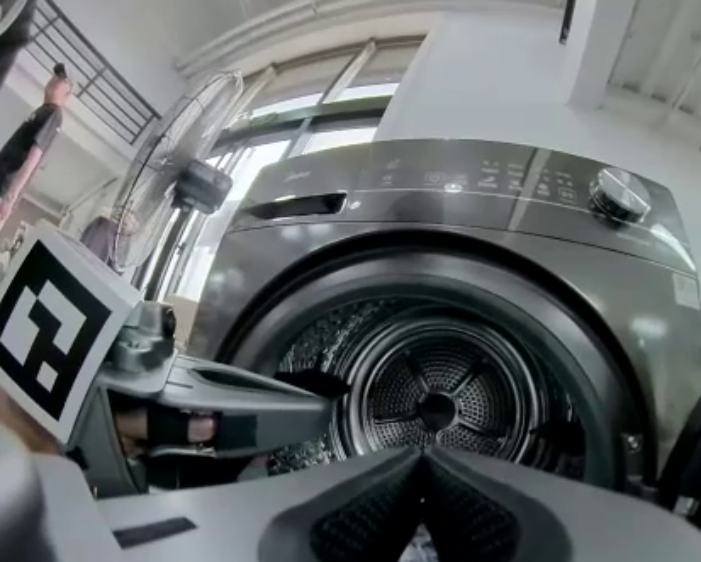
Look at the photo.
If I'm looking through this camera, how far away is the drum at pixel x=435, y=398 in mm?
approximately 587 mm
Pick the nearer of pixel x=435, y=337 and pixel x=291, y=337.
pixel x=291, y=337
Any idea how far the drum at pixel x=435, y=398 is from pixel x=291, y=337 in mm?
approximately 481 mm
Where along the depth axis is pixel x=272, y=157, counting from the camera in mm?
approximately 2432 mm
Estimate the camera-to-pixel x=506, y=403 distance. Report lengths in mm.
approximately 508 mm
